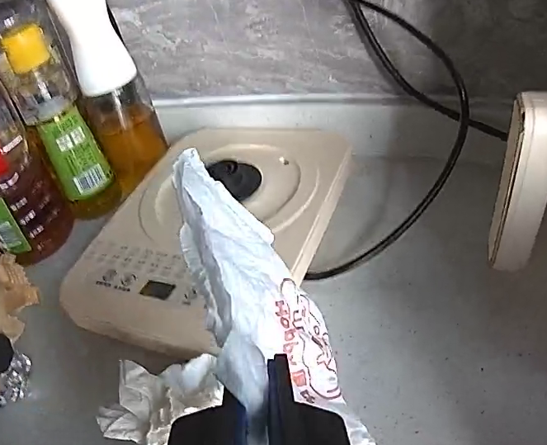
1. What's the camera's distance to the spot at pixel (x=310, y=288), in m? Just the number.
0.340
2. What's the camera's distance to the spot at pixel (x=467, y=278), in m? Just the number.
0.317
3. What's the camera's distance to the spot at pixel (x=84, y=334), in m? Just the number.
0.348
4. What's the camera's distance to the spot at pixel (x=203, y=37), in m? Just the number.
0.427
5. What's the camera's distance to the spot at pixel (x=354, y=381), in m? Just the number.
0.279
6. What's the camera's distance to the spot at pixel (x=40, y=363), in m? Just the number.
0.333
